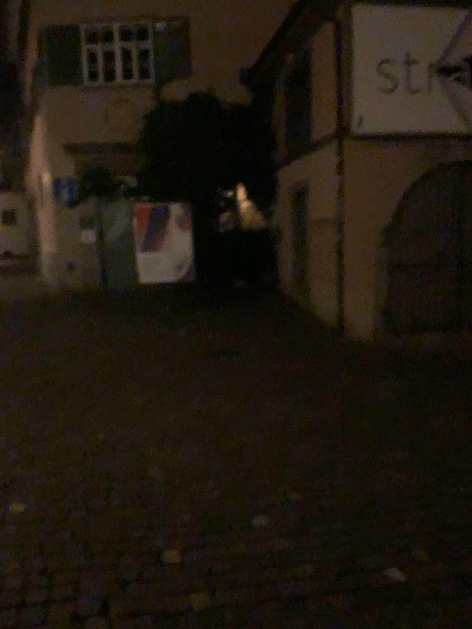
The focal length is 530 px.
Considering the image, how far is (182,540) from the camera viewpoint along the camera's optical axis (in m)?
2.70

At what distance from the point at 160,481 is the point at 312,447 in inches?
48.0

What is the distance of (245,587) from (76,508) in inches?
43.2

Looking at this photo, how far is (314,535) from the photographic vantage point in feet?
9.18

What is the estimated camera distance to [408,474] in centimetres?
355

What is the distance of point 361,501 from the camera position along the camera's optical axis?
3.17 metres

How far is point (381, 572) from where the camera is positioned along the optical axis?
2512mm

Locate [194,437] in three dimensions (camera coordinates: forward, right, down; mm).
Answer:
(4043, -308, 983)

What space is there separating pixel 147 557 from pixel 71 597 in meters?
0.41

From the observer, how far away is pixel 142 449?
3.78 metres

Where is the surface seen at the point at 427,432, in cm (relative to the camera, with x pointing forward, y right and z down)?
(431, 156, 101)

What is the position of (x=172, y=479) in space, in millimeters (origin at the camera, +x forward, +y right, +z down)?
(3355, -395, 1079)

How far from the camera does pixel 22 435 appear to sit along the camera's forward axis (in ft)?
13.0

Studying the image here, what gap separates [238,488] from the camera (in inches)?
129

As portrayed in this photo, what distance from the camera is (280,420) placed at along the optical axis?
4.49m
